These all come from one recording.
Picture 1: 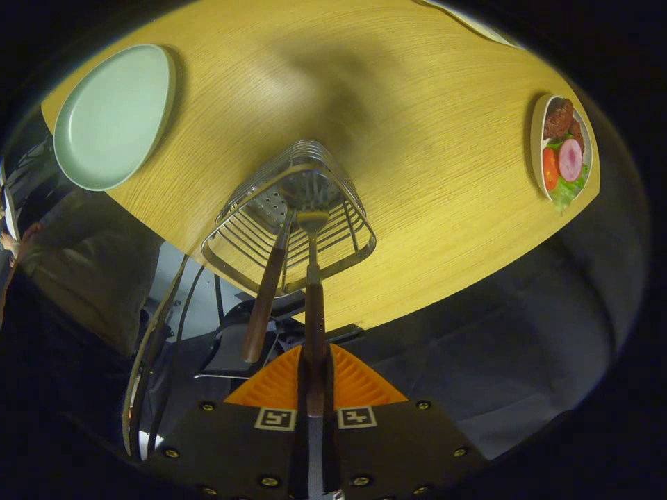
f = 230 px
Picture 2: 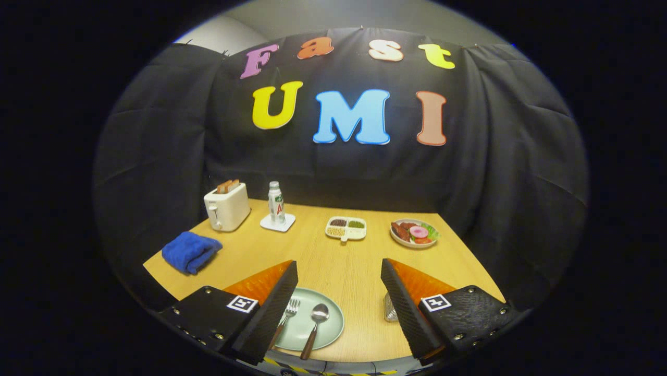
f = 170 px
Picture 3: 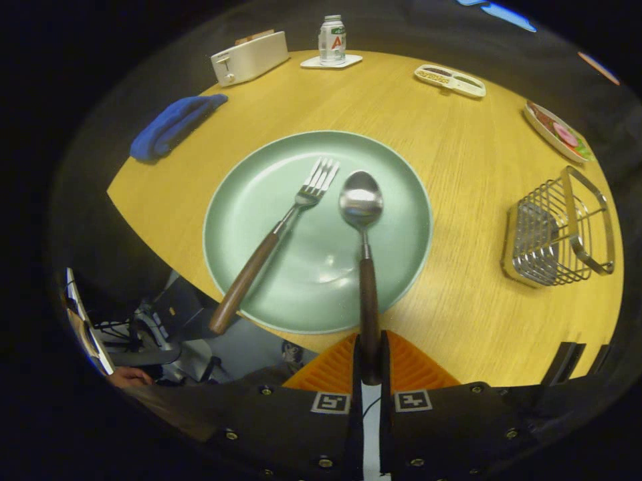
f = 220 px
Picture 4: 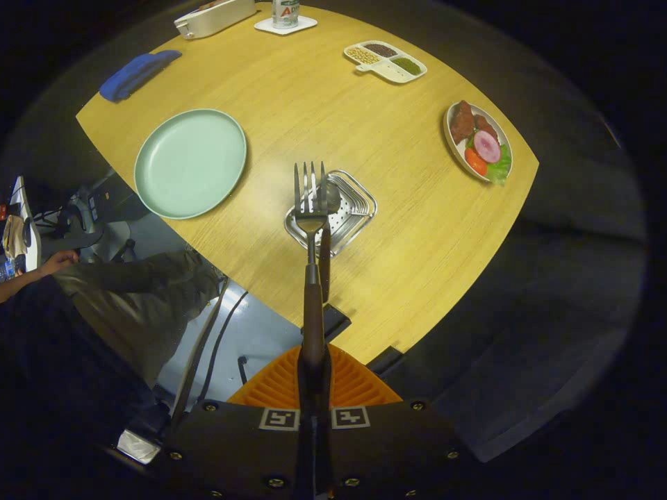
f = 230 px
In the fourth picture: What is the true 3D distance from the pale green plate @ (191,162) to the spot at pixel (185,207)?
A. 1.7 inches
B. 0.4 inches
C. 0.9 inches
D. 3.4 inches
D
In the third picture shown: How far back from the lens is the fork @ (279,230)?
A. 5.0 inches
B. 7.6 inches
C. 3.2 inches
B
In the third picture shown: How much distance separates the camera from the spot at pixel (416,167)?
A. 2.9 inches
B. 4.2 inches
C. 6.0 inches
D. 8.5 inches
D
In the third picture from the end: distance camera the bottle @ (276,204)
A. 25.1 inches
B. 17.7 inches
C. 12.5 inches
A
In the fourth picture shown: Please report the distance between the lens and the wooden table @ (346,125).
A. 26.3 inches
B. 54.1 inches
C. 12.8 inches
C
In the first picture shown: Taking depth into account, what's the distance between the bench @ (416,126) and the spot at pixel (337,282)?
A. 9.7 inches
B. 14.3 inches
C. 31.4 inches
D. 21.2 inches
A
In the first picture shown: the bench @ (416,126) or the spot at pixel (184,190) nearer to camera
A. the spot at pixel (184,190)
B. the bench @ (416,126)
B
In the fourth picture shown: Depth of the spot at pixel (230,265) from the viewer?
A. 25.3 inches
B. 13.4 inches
B
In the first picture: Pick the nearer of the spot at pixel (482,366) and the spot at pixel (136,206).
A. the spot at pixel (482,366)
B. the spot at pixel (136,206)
B
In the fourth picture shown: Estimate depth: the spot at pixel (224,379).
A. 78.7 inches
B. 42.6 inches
B
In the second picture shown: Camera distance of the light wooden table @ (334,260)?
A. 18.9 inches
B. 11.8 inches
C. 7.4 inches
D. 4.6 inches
A
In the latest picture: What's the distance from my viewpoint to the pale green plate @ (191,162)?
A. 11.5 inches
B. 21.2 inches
A
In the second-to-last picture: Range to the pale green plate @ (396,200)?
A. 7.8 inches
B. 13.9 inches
A
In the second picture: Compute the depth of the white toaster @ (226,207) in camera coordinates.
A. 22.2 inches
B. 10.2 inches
A
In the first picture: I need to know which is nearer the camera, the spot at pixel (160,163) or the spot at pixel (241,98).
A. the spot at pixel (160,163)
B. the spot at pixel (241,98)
B
